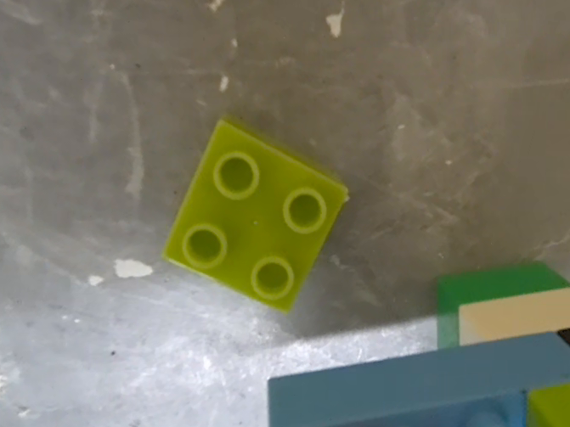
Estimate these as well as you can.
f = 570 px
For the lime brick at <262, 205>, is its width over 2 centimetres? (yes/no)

Yes.

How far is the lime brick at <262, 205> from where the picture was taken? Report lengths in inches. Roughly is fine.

5

